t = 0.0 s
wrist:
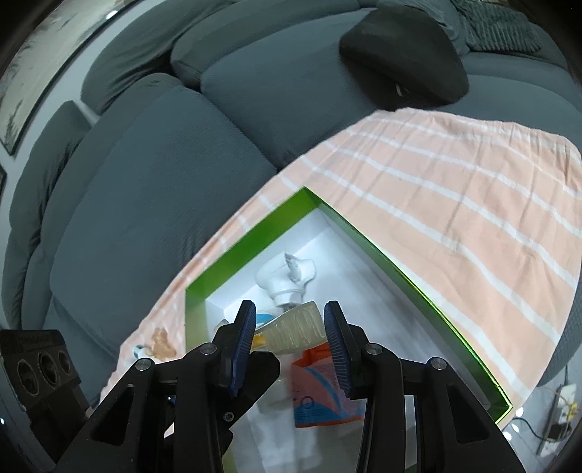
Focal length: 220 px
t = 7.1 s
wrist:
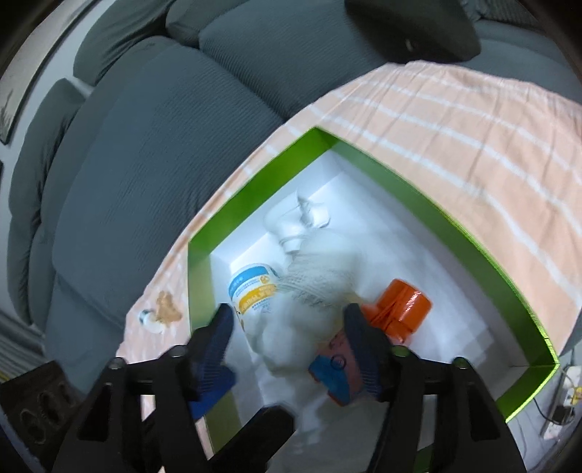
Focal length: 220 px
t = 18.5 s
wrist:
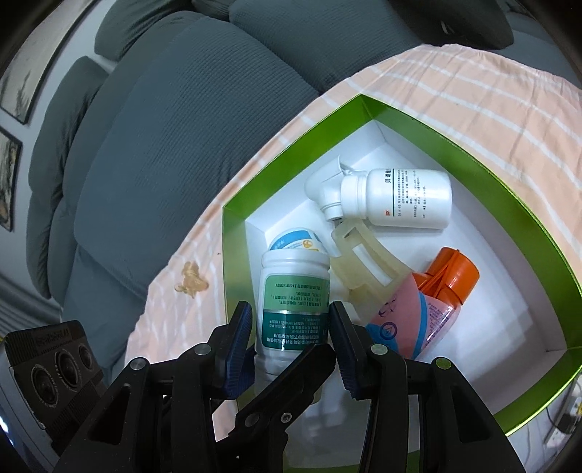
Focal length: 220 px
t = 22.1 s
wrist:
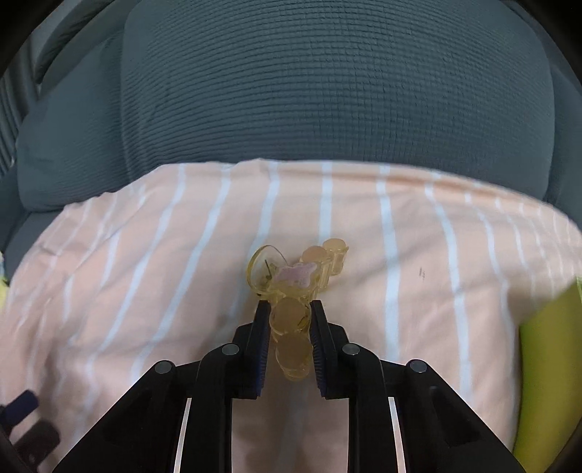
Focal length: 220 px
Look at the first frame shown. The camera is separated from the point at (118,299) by 39.0 cm.
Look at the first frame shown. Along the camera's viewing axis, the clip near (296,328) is 13.5 cm out.
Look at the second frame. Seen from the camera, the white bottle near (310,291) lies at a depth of 15.1 cm.
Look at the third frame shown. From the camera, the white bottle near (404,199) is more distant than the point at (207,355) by 6.1 cm.
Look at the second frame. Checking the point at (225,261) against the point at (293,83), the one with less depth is the point at (225,261).
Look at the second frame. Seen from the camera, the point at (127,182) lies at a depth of 32.3 cm.
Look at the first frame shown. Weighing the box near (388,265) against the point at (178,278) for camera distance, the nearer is the box near (388,265).
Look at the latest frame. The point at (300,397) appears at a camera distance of 10.9 cm.
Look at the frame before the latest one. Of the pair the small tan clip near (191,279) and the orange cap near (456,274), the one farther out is the small tan clip.
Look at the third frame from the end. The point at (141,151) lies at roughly 31.0 cm from the camera.
